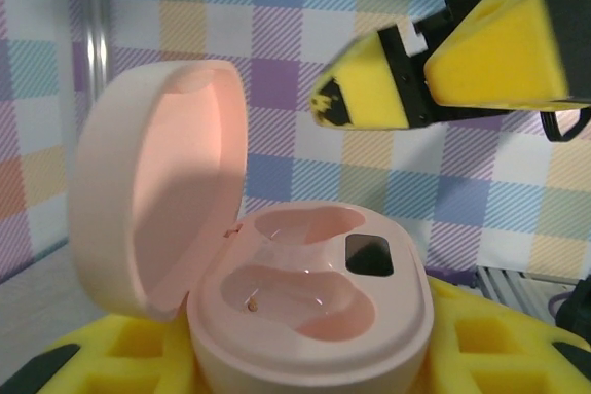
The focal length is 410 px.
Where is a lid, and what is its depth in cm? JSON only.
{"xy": [165, 187], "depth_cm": 6.8}
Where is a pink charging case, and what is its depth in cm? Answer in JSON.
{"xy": [305, 296], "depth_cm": 6.7}
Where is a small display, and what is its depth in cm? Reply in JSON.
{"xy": [367, 250], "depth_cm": 7.8}
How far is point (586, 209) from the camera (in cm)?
68.4
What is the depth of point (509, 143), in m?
0.680
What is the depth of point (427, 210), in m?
0.728
